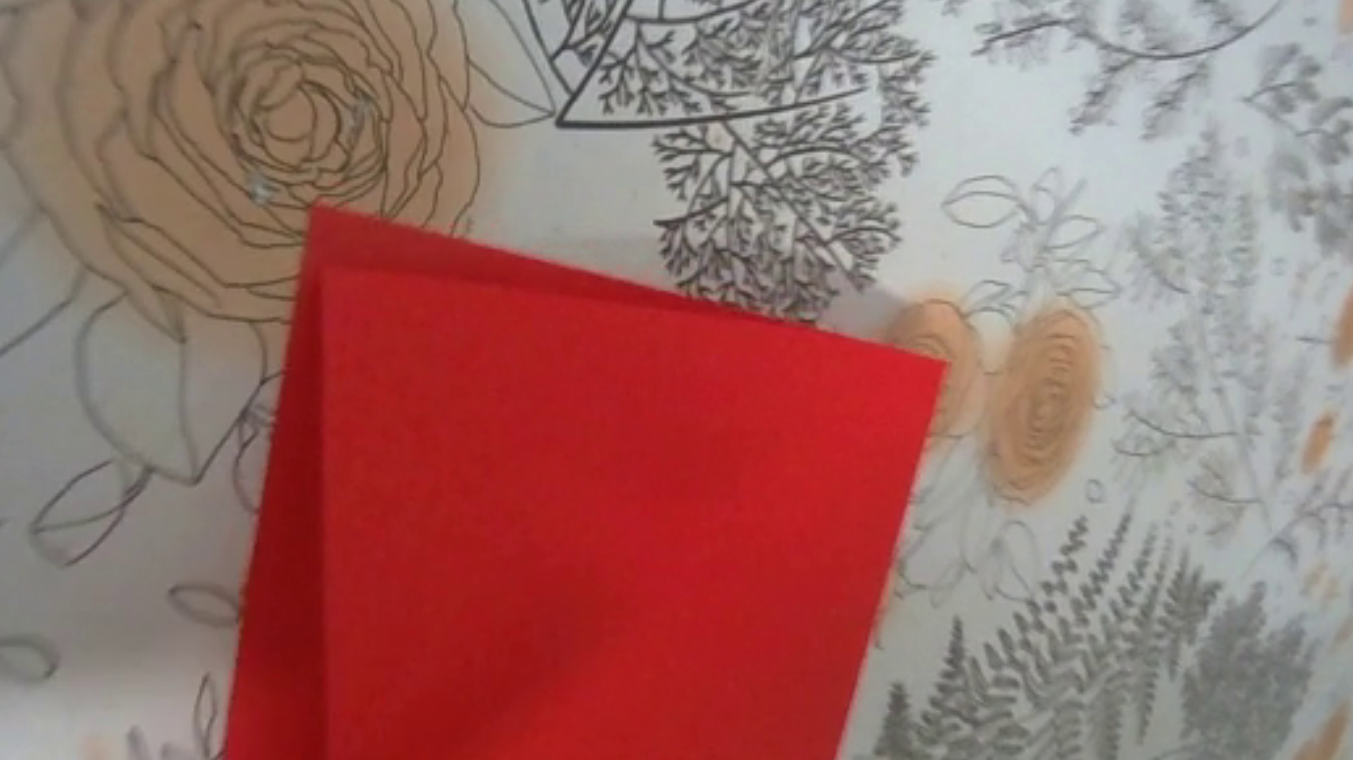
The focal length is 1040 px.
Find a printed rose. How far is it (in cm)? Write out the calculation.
Location: (239, 56)
Endpoints: (21, 117), (467, 71)
Size in pixels = √((467 - 21)² + (117 - 71)²) = 448 px
Physical size ≈ 3.9 cm
Depth = focal length × physical size / size in pixels = 1040 × 3.9 / 448 = 9.1 cm
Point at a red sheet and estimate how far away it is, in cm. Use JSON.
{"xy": [583, 512], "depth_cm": 10.4}
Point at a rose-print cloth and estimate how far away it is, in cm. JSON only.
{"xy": [1189, 161], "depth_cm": 21.4}
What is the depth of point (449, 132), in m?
0.105
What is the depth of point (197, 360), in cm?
9.5
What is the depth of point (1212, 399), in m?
0.260
